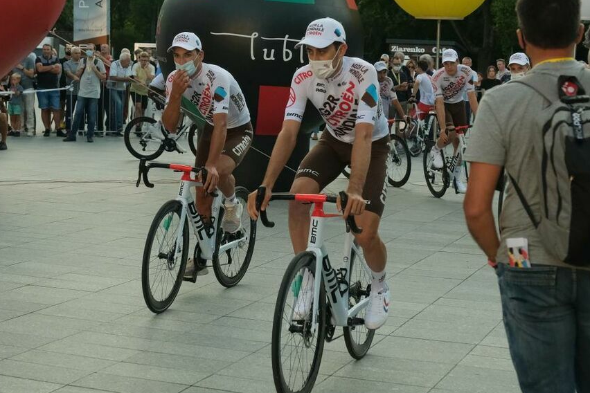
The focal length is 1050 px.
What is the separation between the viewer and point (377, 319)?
19.9 feet

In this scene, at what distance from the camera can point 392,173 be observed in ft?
49.2

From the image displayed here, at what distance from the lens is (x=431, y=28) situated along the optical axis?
154 ft

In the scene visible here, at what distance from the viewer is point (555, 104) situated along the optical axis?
3.25m

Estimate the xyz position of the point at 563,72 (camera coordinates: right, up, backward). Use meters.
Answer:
(0.86, 0.40, -3.32)

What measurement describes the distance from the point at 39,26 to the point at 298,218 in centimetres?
786

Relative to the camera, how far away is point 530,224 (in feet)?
10.9

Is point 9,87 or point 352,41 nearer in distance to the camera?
point 352,41

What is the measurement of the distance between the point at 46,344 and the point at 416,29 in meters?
44.0

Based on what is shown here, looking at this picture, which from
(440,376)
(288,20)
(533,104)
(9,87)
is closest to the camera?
(533,104)

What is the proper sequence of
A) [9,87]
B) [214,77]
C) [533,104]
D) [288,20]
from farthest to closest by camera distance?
[9,87] → [288,20] → [214,77] → [533,104]

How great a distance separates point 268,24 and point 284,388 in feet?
24.2

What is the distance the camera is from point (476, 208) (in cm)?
336

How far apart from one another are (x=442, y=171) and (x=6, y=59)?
18.8 ft

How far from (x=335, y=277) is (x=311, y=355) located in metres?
0.45

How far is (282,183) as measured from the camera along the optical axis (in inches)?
510

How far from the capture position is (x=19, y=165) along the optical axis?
54.1ft

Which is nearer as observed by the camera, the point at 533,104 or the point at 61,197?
the point at 533,104

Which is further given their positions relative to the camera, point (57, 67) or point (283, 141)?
point (57, 67)

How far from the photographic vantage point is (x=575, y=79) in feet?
10.8

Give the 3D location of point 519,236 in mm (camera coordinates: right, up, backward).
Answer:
(713, -127, -3320)

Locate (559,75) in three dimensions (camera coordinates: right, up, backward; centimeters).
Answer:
(84, 38, -331)

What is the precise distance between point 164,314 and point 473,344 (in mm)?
2084
